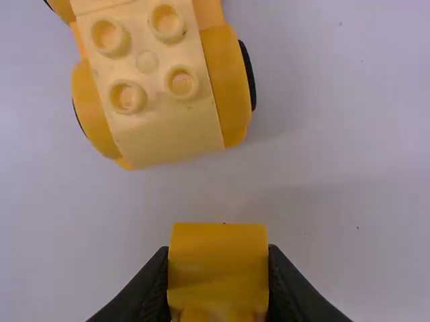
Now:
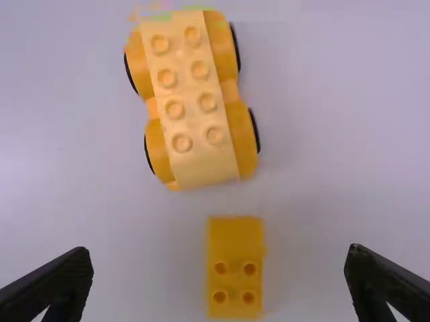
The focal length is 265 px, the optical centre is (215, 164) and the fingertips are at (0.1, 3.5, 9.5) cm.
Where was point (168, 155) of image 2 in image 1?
[106, 119]
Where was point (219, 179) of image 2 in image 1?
[193, 152]
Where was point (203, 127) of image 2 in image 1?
[164, 70]
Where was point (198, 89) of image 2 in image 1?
[151, 0]
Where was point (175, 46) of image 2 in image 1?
out of view
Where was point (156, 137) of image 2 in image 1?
[86, 89]
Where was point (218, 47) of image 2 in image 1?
out of view
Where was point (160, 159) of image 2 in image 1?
[97, 125]
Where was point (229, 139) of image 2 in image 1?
[208, 88]
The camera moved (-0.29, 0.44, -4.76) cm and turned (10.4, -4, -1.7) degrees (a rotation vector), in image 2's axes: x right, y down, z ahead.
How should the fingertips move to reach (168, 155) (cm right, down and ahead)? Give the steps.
Match in image 1: (106, 119)
Lens distortion: small
Corrected for the turn = (106, 119) rotated by (-10.4, 4, 1.7) degrees = (129, 165)
Parallax in x = 129 - 168 = -39 px
Pixels from centre = 129 - 215 = -86 px
Depth = (focal length * move right - pixels from centre * move ahead) / parallax = (265 * (-0.29) - (-86) * (-4.76)) / (-39) = (-76.85 - 409.36) / (-39) = -486.21 / (-39) = 12.5 cm
Right of the camera = (x - centre x) * depth / focal length = (168 - 215) * 12.5 / 265 = -2.2 cm
Down from the camera = (y - centre y) * depth / focal length = (155 - 164) * 12.5 / 265 = -0.4 cm
From the fingertips = (right, down, depth) - fingertips = (-2.2, -0.4, 12.5) - (0.1, 3.5, 9.5) = (-2.3, -3.9, 3.0) cm
Would closing now pinch that exact spot? no
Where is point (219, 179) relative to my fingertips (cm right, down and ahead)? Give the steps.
Match in image 1: (193, 152)
Lens distortion: small
Corrected for the turn = (193, 152) rotated by (-10.4, 4, 1.7) degrees = (211, 200)
Parallax in y = 200 - 179 = 21 px
Pixels from centre = 200 - 164 = 36 px
Depth = (focal length * move down - pixels from centre * move ahead) / parallax = (265 * 0.44 - 36 * (-4.76)) / 21 = (116.6 - (-171.36)) / 21 = 287.96 / 21 = 13.7 cm
Right of the camera = (x - centre x) * depth / focal length = (219 - 215) * 13.7 / 265 = 0.2 cm
Down from the camera = (y - centre y) * depth / focal length = (179 - 164) * 13.7 / 265 = 0.8 cm
From the fingertips = (right, down, depth) - fingertips = (0.2, 0.8, 13.7) - (0.1, 3.5, 9.5) = (0.1, -2.7, 4.2) cm
Would closing now pinch that exact spot? no
